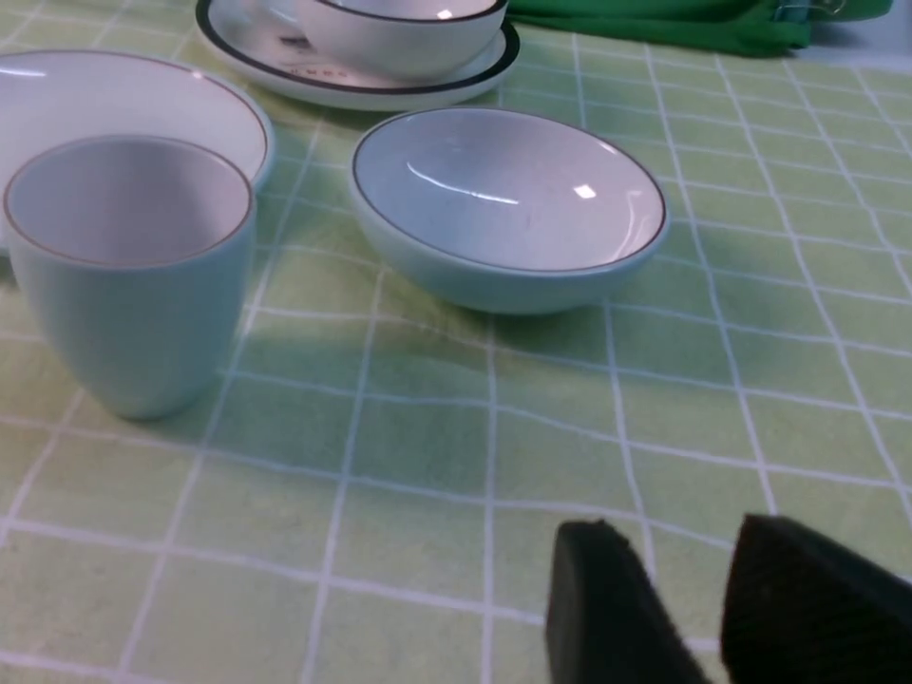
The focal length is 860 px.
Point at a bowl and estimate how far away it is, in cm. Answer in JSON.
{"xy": [507, 191], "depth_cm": 39.9}
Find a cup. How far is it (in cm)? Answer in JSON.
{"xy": [132, 276], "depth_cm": 23.1}
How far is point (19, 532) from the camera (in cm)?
25.4
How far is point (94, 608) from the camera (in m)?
0.238
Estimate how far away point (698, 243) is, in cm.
40.0
